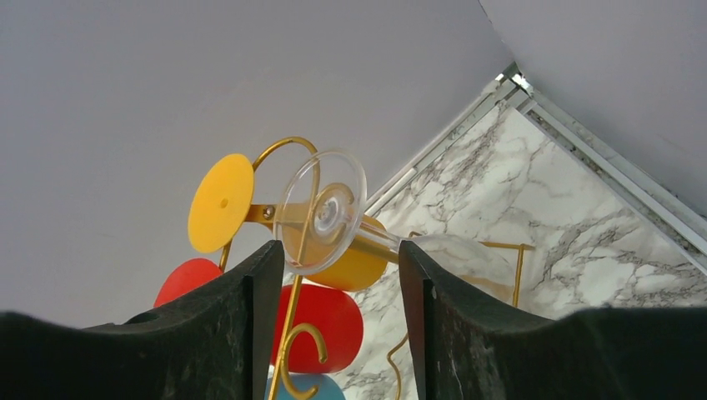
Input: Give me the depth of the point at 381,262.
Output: 0.342 metres
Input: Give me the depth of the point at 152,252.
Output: 0.549 metres
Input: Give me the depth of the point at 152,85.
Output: 0.382 metres
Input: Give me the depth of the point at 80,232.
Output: 0.475 metres
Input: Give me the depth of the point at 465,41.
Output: 0.487 metres
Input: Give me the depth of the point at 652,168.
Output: 0.389 metres
